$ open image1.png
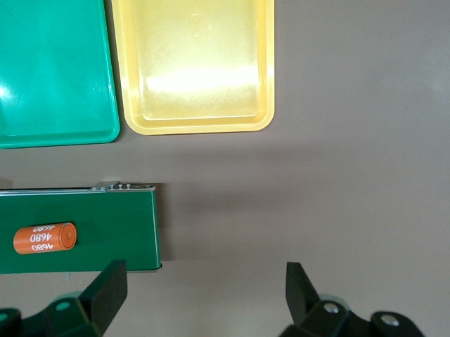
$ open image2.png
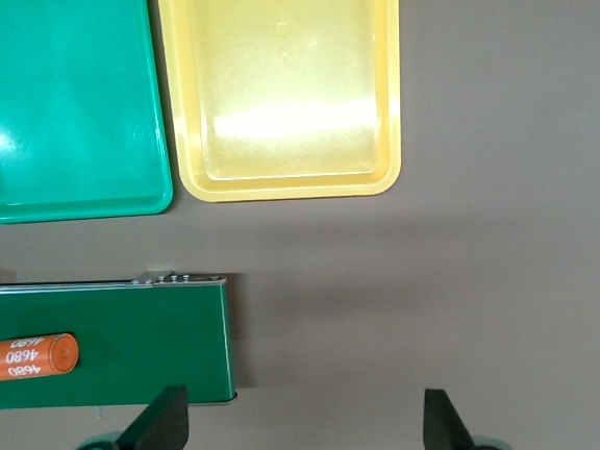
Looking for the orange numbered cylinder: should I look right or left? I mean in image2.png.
left

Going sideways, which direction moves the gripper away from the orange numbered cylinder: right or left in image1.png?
right

